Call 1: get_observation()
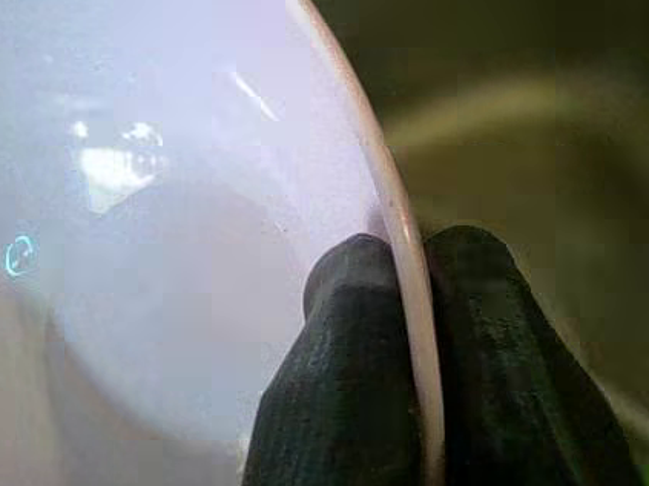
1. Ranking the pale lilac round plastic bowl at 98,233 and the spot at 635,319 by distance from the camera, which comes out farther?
the spot at 635,319
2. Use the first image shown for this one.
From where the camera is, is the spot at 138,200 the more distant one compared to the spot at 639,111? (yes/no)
no
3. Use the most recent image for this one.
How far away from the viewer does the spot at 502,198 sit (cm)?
32.3 cm
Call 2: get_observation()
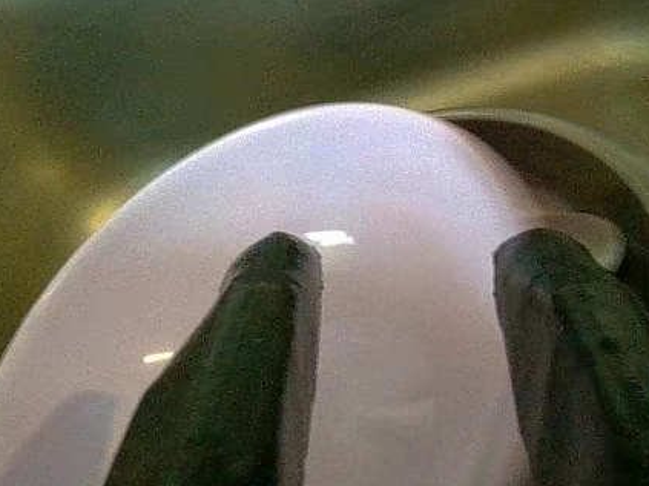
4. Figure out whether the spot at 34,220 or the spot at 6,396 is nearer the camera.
the spot at 6,396
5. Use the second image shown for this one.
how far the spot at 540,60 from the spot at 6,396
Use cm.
27.9 cm
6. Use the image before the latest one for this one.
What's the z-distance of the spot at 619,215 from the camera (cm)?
29.8 cm
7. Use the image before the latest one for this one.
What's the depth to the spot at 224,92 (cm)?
11.2 cm
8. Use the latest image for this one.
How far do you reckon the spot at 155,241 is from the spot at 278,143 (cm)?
5.0 cm
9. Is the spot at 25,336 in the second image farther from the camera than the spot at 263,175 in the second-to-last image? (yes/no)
yes
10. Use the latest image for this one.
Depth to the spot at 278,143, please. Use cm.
19.8 cm
